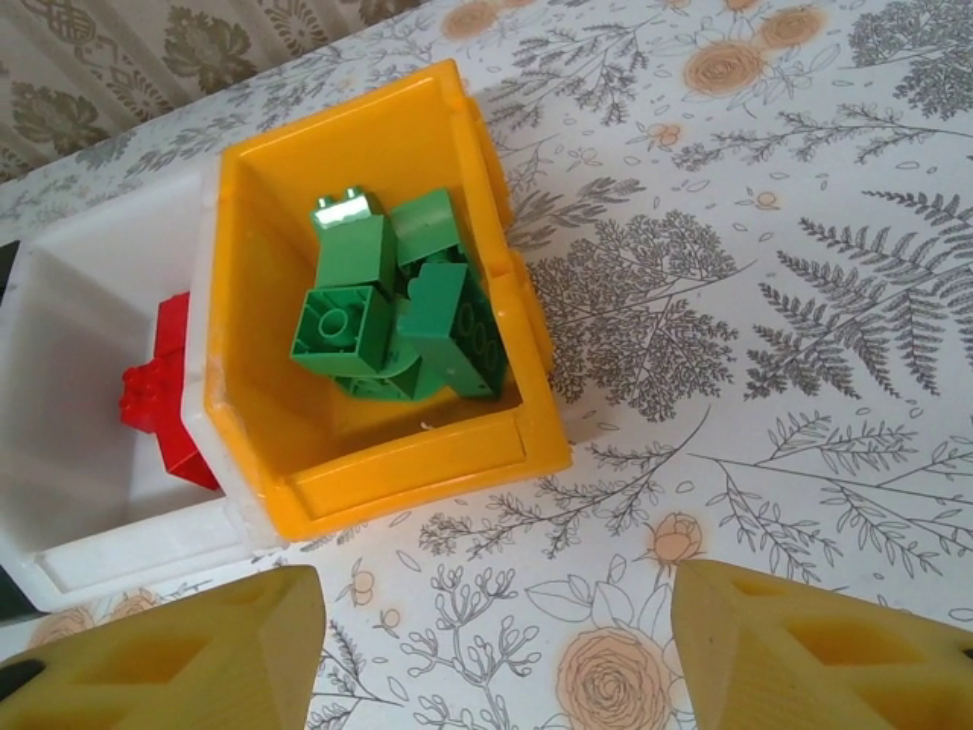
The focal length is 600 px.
**Moving a pointer rightward across the image, is the green lego seen at [447, 323] reached after the red lego seen at [149, 406]?**
Yes.

**If the white bin seen at [99, 493] swapped spots with whatever lies at the centre of the frame, would the white bin seen at [99, 493] head left or right?**
Right.

**Would a small rightward shift of the gripper, as seen by the wrist camera, take it away from or toward the red lego seen at [149, 406]?**
Away from.

